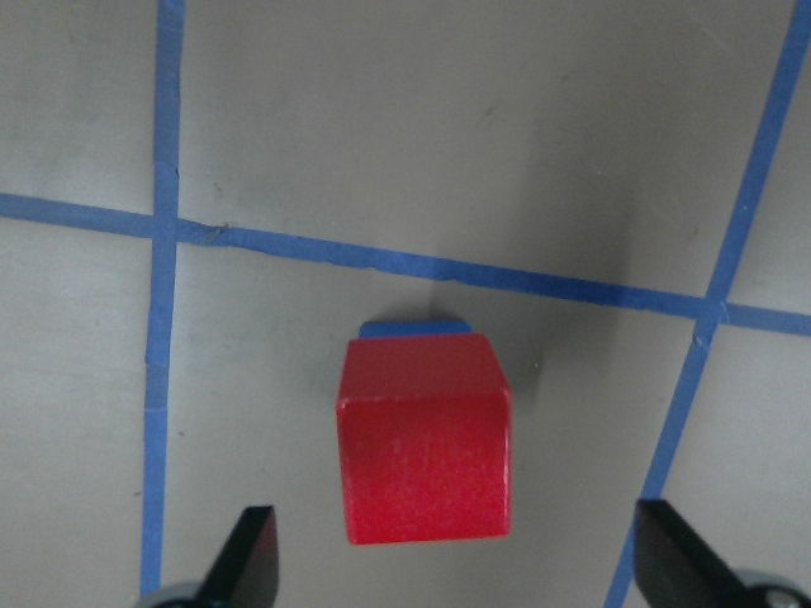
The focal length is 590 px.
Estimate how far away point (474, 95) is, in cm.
23.1
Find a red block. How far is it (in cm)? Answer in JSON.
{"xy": [423, 402], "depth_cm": 16.6}
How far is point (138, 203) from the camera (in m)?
0.240
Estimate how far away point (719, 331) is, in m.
0.263
